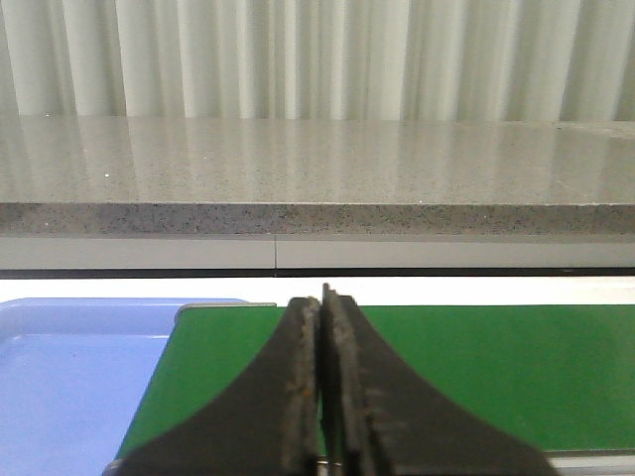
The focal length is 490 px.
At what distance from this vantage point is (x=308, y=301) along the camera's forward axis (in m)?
0.11

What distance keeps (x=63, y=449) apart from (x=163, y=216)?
0.888ft

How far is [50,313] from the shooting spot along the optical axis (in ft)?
1.51

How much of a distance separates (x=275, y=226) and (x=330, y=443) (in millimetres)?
478

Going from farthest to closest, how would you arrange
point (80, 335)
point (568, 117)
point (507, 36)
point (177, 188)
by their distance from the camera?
point (568, 117) → point (507, 36) → point (177, 188) → point (80, 335)

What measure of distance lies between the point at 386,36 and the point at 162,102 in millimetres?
519

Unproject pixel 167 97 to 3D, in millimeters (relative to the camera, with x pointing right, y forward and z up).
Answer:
(-342, 1106, 268)

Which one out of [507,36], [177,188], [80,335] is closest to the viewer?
[80,335]

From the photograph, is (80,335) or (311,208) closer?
(80,335)

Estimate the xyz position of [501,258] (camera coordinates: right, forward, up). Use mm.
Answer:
(223, 594, -52)

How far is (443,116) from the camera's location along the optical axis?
1.08 metres

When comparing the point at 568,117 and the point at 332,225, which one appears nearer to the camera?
the point at 332,225

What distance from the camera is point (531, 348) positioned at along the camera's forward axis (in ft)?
1.12

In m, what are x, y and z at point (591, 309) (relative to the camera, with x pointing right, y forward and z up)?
(0.218, 0.391, -0.075)

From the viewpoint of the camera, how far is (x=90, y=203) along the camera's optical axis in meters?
0.55

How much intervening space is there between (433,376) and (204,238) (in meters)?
0.34

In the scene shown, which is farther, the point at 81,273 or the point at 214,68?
the point at 214,68

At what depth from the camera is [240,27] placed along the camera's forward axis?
3.350ft

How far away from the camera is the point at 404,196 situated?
0.58 meters

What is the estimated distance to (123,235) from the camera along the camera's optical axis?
567mm

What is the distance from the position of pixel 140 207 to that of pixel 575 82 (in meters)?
0.97

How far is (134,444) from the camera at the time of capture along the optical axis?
26.5 centimetres

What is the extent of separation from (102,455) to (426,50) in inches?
38.05
